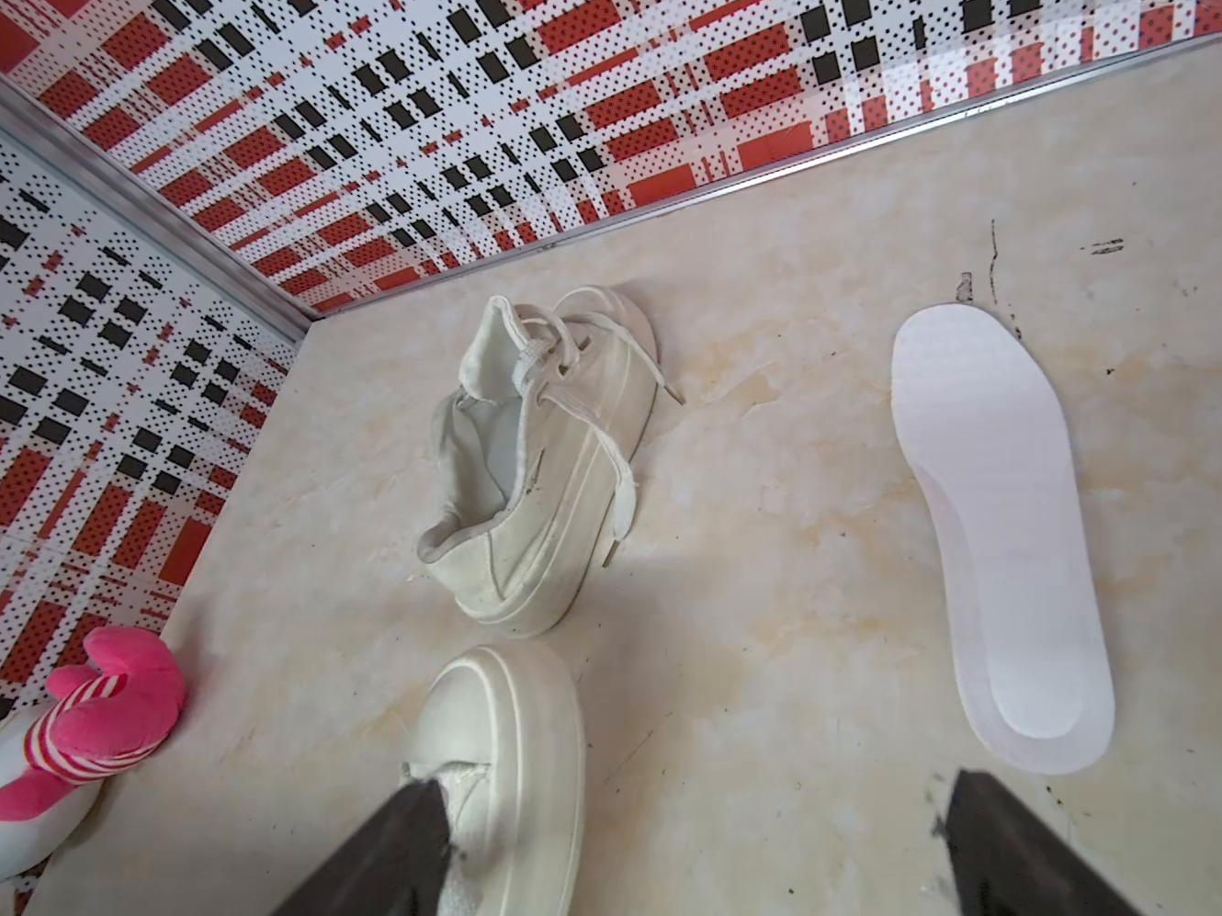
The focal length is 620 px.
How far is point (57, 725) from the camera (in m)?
0.438
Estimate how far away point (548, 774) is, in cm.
24.4
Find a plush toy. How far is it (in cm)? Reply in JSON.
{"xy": [24, 785], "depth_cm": 45.3}
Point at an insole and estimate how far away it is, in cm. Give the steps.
Pixel: (973, 400)
Edge pixels: (951, 304), (1064, 772)
Apparent span = √((1064 − 951)² + (772 − 304)²) = 481 px
Actual span ≈ 24.4 cm
Distance = focal length × actual span ÷ apparent span = 620 × 24.4 ÷ 481 = 31.5 cm
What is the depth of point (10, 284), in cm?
57.6
